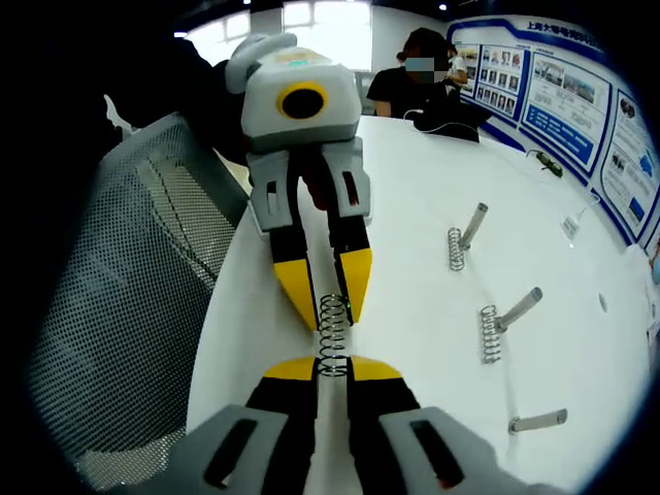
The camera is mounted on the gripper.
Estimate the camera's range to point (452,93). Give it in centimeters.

Estimated at 145 centimeters.

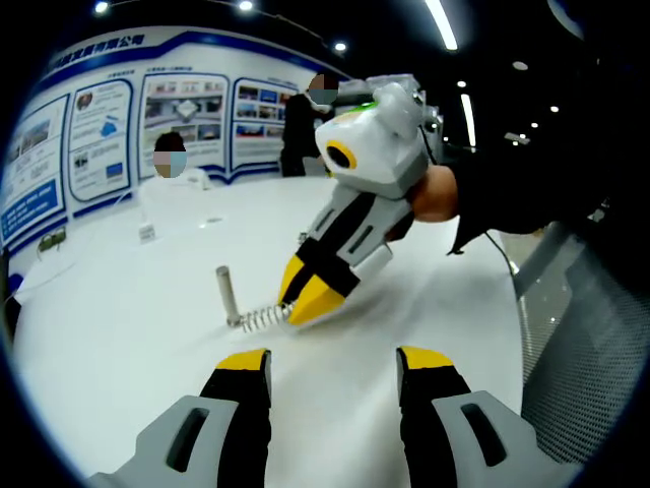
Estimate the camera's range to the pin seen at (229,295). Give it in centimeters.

Estimated at 16 centimeters.

